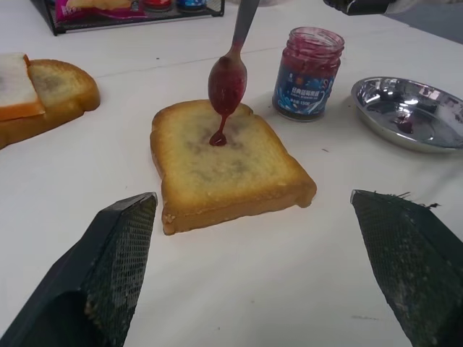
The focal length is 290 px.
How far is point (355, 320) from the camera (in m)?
0.157
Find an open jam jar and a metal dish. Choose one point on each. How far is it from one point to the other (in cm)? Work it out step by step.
Open jam jar: pixel (309, 72), depth ~ 27.0 cm
Metal dish: pixel (409, 112), depth ~ 33.9 cm
Gap in the image plane ~ 14.1 cm
Depth gap = 33.9 - 27.0 = 6.9 cm
Total distance = sqrt(gap in the image plane**2 + depth gap**2) = sqrt(14.1**2 + 6.9**2) = 15.7 cm
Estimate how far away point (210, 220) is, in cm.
19.4
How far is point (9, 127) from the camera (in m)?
0.237
